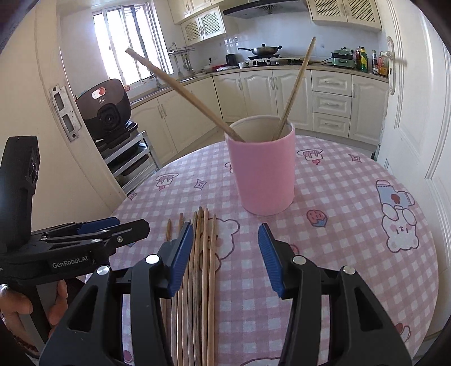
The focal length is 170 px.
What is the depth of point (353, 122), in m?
1.256
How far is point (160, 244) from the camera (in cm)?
22.3
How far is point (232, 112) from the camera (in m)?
2.124
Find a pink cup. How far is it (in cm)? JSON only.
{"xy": [262, 163], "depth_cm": 17.1}
